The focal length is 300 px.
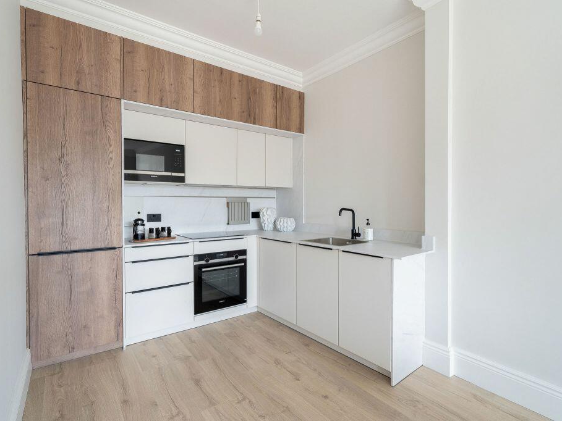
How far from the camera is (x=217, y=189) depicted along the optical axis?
3.53 m

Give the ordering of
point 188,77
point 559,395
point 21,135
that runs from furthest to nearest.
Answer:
point 188,77 → point 21,135 → point 559,395

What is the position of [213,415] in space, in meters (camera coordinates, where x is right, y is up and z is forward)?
(-0.39, -1.18, 1.72)

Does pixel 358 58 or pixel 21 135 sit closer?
pixel 21 135

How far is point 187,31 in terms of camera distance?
285 centimetres

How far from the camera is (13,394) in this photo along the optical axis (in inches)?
61.2

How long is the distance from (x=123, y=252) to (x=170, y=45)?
197 centimetres

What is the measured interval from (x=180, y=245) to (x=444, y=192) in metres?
2.22

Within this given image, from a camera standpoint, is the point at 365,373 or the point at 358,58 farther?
the point at 358,58

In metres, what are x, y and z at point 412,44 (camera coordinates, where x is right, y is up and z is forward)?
(1.12, 1.43, 2.60)

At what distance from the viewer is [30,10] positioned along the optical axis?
208 cm

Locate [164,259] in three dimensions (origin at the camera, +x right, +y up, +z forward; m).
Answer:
(-1.04, -0.44, 2.65)

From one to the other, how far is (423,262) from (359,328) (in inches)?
27.4

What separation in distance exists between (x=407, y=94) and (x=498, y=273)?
160 cm

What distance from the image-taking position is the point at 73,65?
7.35 ft

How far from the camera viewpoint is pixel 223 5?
7.95ft

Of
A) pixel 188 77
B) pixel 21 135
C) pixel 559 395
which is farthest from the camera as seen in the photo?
pixel 188 77

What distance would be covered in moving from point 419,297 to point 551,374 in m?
0.78

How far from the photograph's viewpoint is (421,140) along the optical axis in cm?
256

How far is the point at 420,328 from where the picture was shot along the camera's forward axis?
7.48 ft

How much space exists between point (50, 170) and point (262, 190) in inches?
91.2

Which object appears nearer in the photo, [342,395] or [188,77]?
[342,395]

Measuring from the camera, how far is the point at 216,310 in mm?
2972
